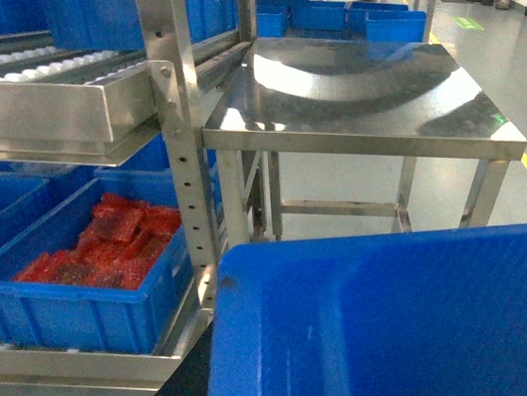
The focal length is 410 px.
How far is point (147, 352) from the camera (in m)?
0.820
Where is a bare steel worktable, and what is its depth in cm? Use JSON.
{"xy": [322, 96], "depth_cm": 82.1}
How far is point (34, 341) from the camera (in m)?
0.807
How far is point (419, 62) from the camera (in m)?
1.029
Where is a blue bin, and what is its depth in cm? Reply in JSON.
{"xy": [30, 314], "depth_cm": 76.1}
